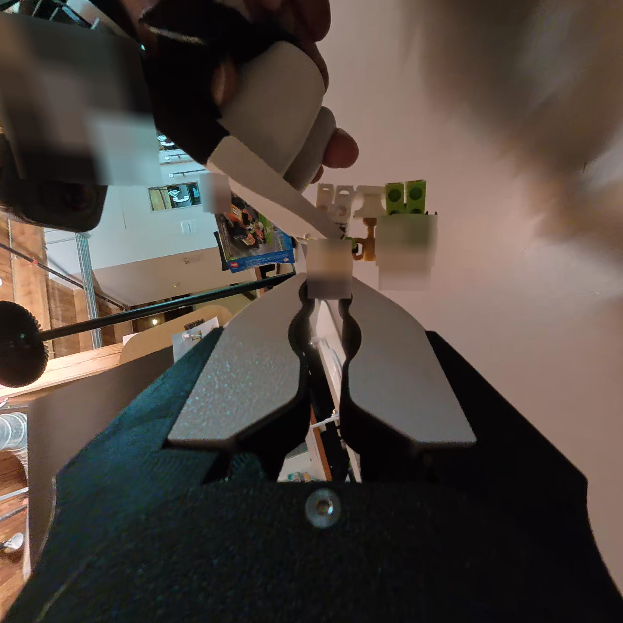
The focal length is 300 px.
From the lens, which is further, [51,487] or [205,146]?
[51,487]

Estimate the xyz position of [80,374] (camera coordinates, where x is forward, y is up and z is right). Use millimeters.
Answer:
(2568, -493, -1849)

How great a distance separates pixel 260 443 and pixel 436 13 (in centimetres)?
20.2

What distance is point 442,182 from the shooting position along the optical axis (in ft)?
0.541

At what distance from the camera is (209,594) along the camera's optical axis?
0.139ft

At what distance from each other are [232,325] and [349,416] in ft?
0.153

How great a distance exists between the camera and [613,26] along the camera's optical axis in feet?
0.261

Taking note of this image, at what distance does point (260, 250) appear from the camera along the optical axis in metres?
0.633

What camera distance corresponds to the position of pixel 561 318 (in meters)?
0.119

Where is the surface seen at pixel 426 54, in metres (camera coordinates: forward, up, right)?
(0.151, 0.137, 0.062)

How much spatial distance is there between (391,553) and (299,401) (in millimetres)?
34

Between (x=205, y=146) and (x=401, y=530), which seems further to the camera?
(x=205, y=146)

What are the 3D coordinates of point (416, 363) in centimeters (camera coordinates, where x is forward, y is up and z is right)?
(8.2, -1.4, 2.9)

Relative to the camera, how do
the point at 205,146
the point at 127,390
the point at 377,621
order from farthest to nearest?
the point at 127,390, the point at 205,146, the point at 377,621

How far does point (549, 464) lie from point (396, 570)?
1.54 inches

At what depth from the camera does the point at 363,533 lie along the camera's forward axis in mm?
47

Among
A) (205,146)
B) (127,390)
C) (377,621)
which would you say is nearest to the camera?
(377,621)

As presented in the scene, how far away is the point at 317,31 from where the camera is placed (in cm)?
13.2

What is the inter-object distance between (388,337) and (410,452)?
0.118 ft

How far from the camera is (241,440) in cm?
6.5

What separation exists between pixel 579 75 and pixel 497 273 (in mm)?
80

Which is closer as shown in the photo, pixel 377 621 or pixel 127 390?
pixel 377 621

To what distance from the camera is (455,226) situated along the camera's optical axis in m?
0.164
